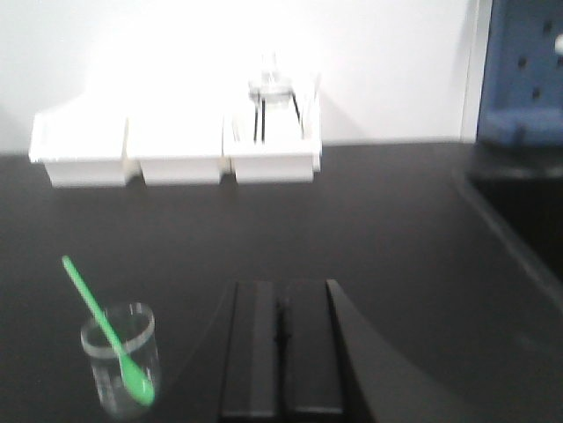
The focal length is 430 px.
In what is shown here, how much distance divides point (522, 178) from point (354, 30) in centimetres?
39.3

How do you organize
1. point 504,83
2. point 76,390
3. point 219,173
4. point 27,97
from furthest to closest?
point 27,97 → point 504,83 → point 219,173 → point 76,390

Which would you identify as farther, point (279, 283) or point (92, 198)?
point (92, 198)

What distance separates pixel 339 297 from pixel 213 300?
1.106 ft

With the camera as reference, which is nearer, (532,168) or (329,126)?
(532,168)

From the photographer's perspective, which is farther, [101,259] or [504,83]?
[504,83]

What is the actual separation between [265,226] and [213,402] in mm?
497

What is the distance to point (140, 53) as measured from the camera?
0.854 meters

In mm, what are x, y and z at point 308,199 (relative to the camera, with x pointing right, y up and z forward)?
(40, -4, 642)

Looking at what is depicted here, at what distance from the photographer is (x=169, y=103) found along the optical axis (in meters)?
0.835

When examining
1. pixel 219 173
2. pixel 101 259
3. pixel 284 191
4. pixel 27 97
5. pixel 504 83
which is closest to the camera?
pixel 101 259

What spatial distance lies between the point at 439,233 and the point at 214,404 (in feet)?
1.644

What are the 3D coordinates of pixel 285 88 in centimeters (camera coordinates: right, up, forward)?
(0.7, 17.7, 71.1)

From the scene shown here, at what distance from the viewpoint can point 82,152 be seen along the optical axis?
0.701 meters

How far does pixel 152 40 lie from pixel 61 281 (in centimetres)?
53.9

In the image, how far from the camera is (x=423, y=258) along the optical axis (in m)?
0.480

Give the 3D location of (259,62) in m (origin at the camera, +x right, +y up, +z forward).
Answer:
(-0.041, 0.261, 0.846)

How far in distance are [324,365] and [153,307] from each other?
36.9cm

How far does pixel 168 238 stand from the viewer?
1.816 ft

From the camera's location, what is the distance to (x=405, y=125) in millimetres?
877

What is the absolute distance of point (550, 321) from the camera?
1.243ft

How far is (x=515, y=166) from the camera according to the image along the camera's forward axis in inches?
27.93

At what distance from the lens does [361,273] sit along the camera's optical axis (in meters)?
0.460
